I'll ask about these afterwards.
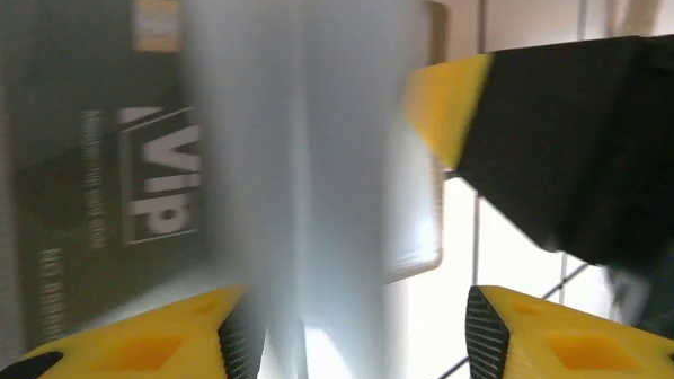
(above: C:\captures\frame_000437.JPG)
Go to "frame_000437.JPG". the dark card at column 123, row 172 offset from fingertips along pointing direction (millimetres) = 14
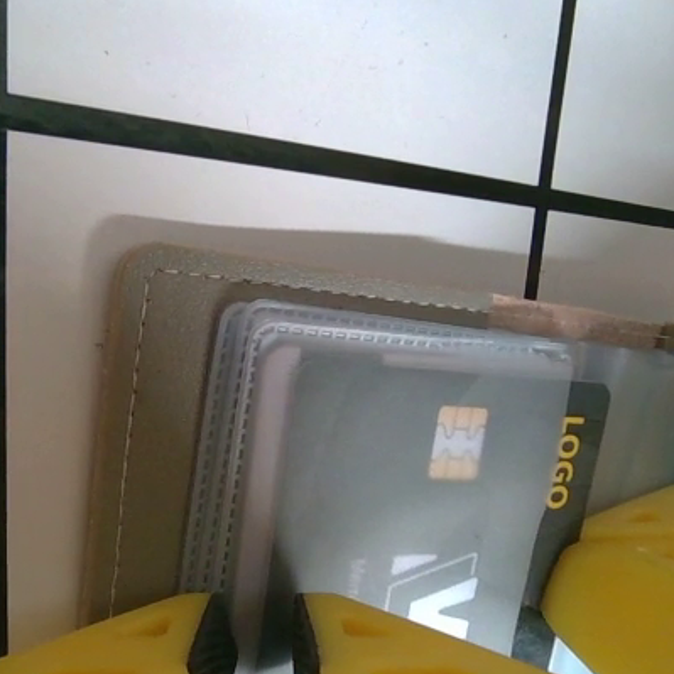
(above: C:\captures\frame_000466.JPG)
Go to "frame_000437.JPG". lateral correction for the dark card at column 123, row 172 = left
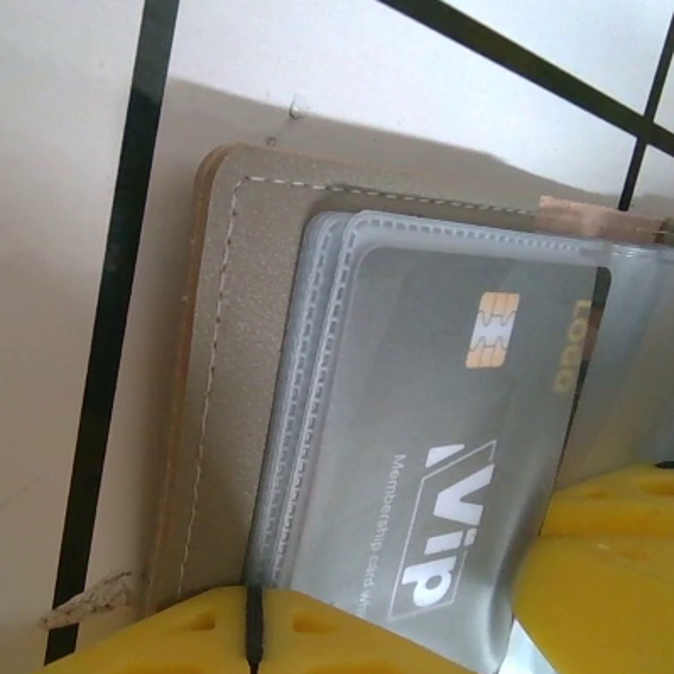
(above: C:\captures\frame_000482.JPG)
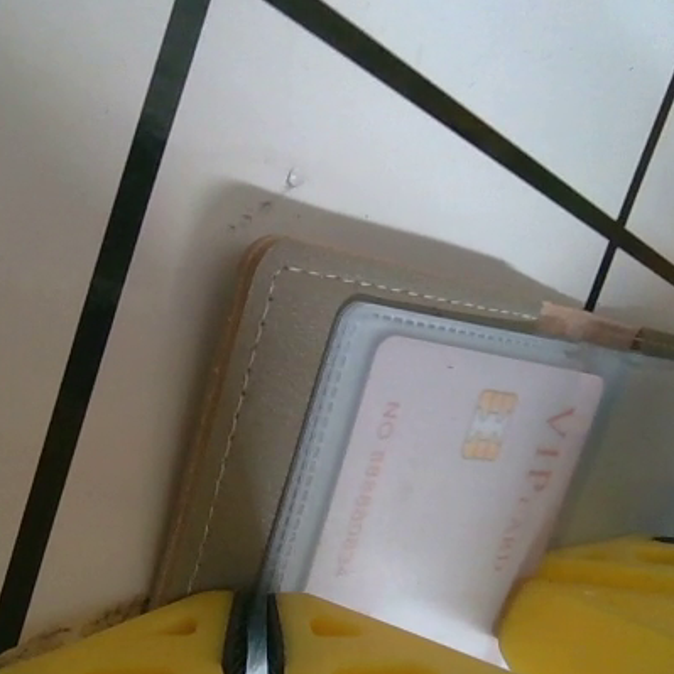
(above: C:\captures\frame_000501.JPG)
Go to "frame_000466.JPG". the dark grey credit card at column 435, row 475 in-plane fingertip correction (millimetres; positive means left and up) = -28, +13
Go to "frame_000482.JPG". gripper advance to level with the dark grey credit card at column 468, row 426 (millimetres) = 20
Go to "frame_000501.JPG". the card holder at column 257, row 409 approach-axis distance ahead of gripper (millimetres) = 5
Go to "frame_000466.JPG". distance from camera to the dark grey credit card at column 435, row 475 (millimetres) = 103
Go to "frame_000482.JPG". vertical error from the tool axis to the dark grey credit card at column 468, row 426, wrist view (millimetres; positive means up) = +20
